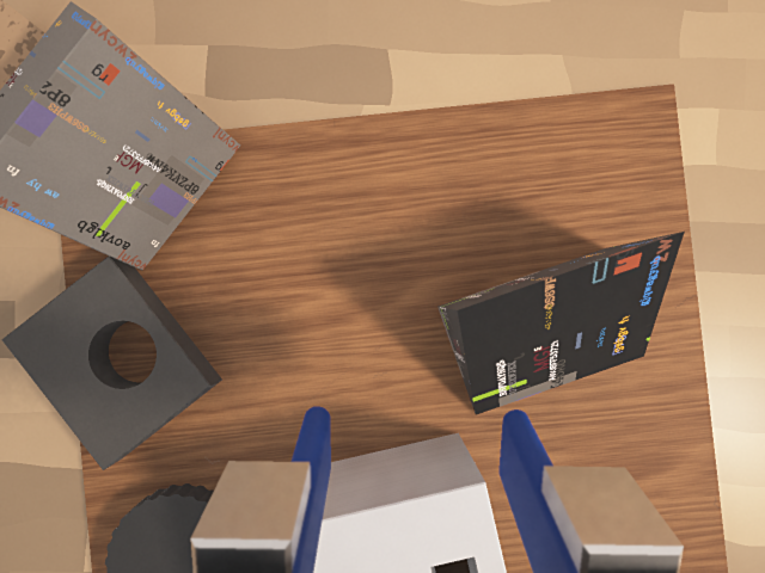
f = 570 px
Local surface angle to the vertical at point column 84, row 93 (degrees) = 28°
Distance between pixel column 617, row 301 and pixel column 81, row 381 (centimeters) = 21.4 centimeters
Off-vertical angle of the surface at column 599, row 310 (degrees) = 37°
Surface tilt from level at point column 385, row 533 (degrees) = 0°
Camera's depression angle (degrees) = 89°
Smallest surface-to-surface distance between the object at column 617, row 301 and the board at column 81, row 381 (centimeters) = 10.0 centimeters
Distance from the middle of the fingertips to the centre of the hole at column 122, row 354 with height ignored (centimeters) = 11.8 centimeters
